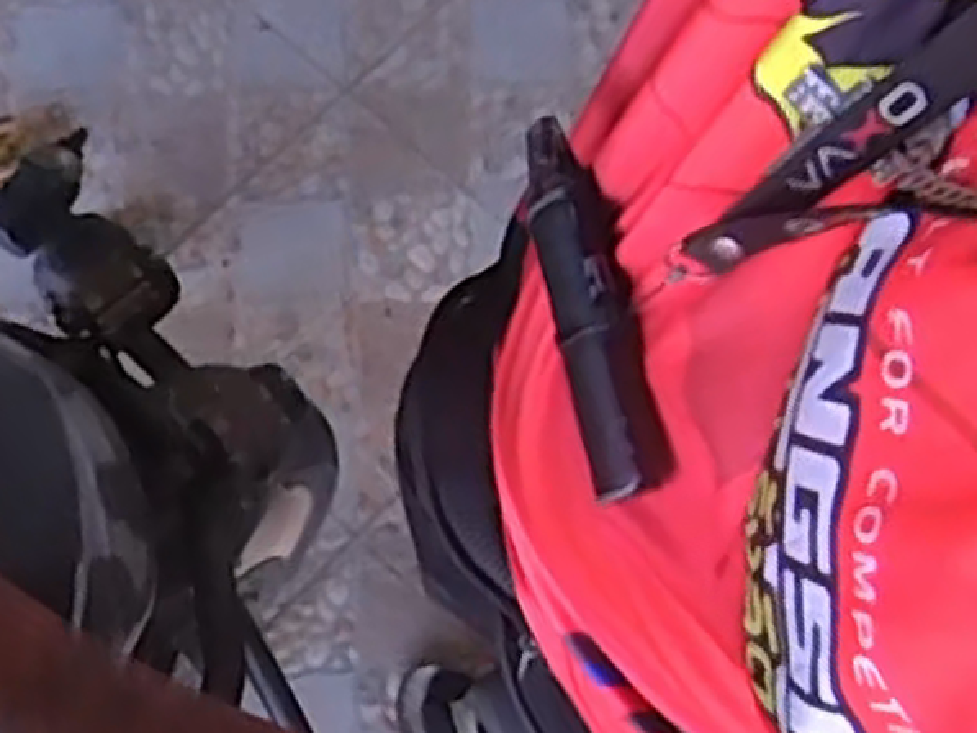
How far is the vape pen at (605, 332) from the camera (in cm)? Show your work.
Opposite edges: (539, 117), (639, 493)
Actual size parallel to the image plane: about 11.7 cm
Size in the image = sqrt((639 - 539)^2 + (493 - 117)^2) = 389 px
Focal length: about 1320 px
Depth = focal length * actual size / size in the image = 1320 * 11.7 / 389 = 39.7 cm
